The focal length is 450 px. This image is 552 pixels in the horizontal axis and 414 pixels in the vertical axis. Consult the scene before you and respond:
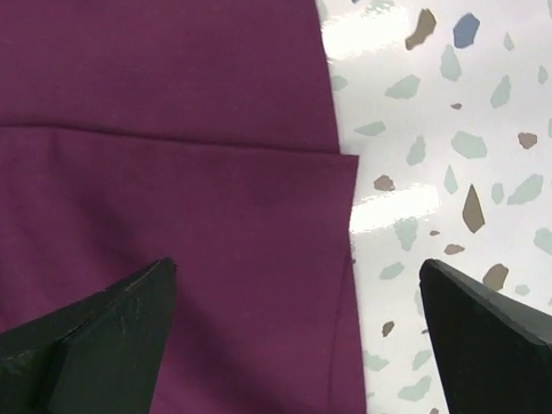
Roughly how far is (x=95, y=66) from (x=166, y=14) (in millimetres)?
39

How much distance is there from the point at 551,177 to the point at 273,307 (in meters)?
0.165

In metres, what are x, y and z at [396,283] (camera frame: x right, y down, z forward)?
(0.066, 0.042, 0.244)

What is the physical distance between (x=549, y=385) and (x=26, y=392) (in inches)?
3.28

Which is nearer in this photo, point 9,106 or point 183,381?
point 9,106

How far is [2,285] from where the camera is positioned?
22.4cm

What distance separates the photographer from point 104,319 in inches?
3.83

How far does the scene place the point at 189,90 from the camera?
0.680 ft

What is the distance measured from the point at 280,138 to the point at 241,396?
0.147m

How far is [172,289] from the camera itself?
14.8 cm

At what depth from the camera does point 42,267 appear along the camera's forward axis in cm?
22.5

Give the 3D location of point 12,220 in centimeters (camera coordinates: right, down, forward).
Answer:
(-12.4, 0.6, 21.8)

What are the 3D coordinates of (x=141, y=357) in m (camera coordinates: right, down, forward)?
(-0.035, 0.039, 0.118)

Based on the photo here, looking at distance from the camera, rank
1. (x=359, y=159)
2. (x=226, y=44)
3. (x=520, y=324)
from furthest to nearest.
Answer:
(x=359, y=159) → (x=226, y=44) → (x=520, y=324)

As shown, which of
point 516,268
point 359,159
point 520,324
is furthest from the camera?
point 516,268

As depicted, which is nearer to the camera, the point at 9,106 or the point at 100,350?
the point at 100,350

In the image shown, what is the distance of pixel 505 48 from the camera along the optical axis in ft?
0.695

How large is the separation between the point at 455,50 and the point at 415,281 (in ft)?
0.397

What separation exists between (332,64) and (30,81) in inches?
5.27

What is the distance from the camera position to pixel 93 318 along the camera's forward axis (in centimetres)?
9.5

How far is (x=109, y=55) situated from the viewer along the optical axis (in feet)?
0.659

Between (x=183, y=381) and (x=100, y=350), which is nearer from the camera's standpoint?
(x=100, y=350)

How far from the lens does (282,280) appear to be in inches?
9.34
